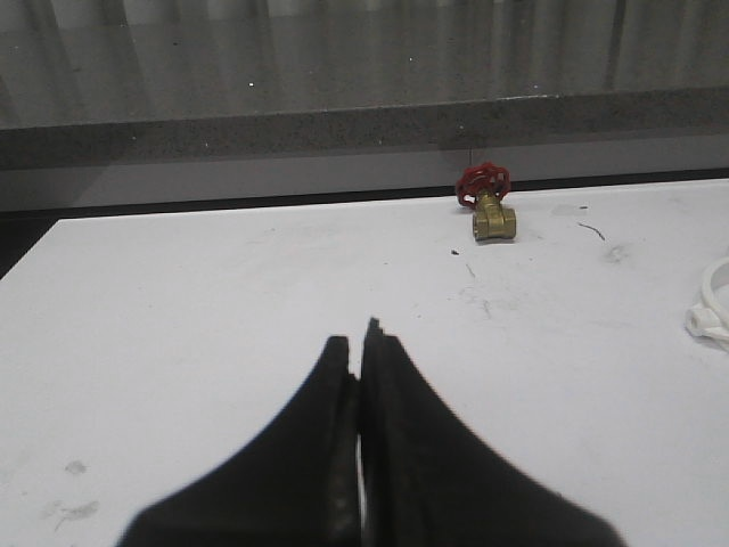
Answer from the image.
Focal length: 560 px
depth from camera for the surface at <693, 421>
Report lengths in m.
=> 0.308 m
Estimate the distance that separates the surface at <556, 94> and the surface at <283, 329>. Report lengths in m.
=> 0.342 m
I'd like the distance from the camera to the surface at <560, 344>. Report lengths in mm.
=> 368 mm
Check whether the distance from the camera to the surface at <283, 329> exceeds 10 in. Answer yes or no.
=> Yes
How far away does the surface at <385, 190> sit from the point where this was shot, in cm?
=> 57.7 cm
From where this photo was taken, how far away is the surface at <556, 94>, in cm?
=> 53.1 cm
